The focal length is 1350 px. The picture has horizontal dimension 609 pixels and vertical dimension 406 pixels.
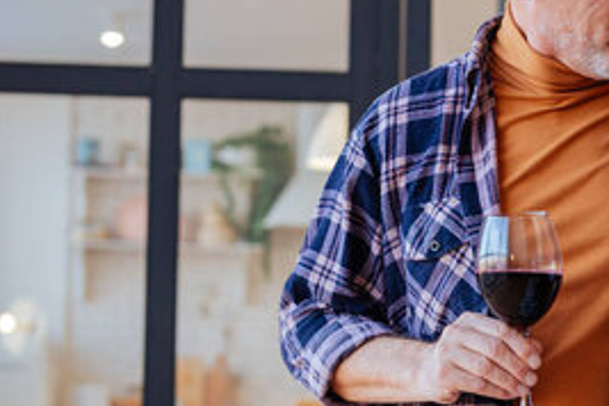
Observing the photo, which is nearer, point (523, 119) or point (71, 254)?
point (523, 119)

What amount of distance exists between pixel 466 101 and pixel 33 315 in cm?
96

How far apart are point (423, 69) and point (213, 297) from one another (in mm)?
546

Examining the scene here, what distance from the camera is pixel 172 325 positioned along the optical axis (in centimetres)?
238

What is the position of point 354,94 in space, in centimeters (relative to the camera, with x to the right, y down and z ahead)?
(9, -19, 243)

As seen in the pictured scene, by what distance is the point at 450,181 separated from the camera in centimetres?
176

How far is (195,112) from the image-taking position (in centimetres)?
243

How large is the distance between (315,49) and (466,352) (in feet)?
3.54

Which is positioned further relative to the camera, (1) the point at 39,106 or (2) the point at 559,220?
(1) the point at 39,106

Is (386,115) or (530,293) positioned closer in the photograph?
(530,293)

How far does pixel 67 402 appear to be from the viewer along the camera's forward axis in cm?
238

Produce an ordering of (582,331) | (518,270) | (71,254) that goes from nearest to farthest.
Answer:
1. (518,270)
2. (582,331)
3. (71,254)

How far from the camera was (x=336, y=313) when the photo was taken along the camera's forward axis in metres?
1.79

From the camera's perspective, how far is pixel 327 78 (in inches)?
95.9

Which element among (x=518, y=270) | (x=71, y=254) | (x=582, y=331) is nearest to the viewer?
(x=518, y=270)

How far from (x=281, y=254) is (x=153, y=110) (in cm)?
34

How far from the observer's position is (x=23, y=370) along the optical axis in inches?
94.3

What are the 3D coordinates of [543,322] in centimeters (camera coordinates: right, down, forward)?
(30, 15, 166)

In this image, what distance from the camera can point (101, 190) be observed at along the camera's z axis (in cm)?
238

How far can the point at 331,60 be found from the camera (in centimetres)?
244

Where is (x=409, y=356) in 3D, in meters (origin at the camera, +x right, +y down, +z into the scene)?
(0.13, 0.19, 1.62)

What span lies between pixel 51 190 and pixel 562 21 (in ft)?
3.41

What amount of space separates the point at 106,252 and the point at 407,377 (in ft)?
3.01
